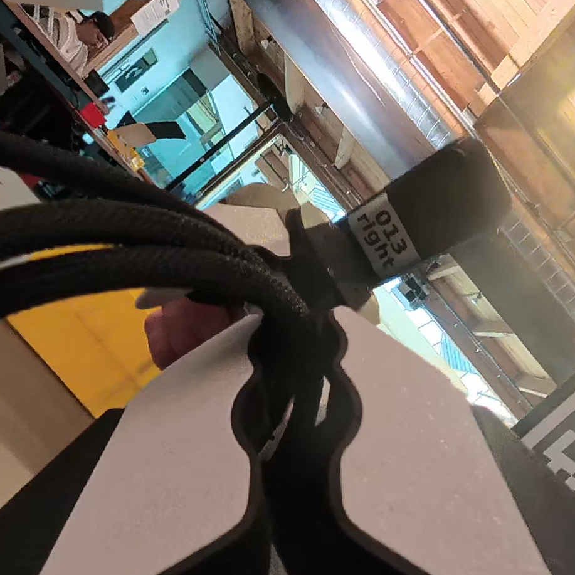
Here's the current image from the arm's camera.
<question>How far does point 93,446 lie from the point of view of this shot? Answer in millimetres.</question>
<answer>Point 93,446 sits about 82 mm away.</answer>
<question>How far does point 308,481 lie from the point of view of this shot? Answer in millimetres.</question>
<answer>Point 308,481 sits about 129 mm away.</answer>
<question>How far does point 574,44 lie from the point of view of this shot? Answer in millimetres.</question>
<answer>Point 574,44 sits about 3477 mm away.</answer>
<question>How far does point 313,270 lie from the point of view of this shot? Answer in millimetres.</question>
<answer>Point 313,270 sits about 245 mm away.</answer>
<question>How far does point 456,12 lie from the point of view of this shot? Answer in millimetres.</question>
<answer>Point 456,12 sits about 4319 mm away.</answer>
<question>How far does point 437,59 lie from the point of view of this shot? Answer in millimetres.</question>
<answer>Point 437,59 sits about 4493 mm away.</answer>
